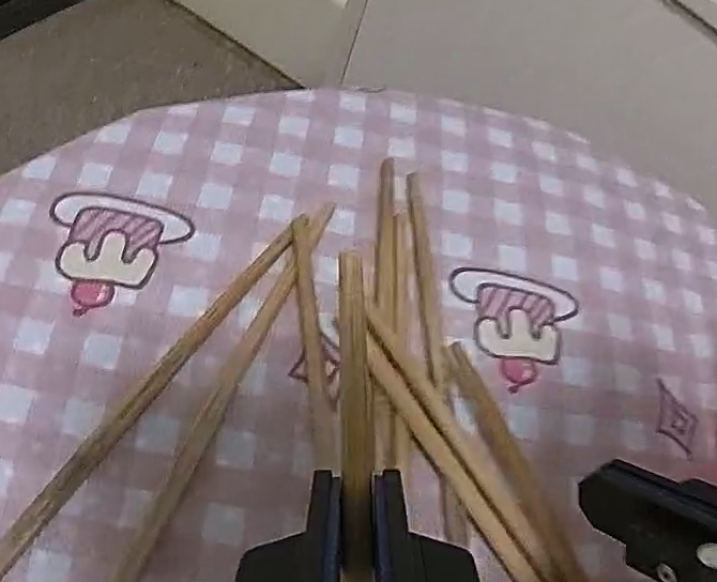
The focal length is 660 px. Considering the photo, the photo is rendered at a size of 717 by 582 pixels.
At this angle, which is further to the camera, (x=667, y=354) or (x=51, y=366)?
(x=667, y=354)

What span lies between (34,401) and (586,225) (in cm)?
23.4

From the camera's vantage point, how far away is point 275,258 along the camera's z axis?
0.232m

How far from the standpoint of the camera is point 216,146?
0.258 meters

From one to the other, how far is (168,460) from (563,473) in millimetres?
130

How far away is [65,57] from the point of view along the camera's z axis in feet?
4.094

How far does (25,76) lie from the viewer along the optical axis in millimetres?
1191

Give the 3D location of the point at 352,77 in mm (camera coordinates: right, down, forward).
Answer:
(-5, -195, 584)

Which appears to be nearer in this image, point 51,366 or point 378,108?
point 51,366

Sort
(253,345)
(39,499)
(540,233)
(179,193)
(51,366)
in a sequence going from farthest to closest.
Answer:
(540,233) → (179,193) → (253,345) → (51,366) → (39,499)

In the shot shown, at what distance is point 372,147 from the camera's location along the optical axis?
10.93 inches

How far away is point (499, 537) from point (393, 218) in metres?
0.126

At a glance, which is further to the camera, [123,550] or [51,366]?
[51,366]

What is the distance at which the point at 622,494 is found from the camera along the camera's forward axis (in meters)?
0.150

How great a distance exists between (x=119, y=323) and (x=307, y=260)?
7.0 centimetres

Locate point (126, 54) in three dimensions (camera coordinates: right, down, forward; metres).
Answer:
(-0.491, -0.510, 1.291)

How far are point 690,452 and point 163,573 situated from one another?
0.197 meters

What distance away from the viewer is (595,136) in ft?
1.520

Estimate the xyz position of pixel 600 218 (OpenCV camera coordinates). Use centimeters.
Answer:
(11.1, -3.4, 29.0)

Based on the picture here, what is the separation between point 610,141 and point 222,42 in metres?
1.132

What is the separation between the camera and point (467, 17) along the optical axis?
1.555ft

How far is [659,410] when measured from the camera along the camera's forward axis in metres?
0.239

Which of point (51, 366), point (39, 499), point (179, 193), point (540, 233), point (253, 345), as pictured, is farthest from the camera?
point (540, 233)
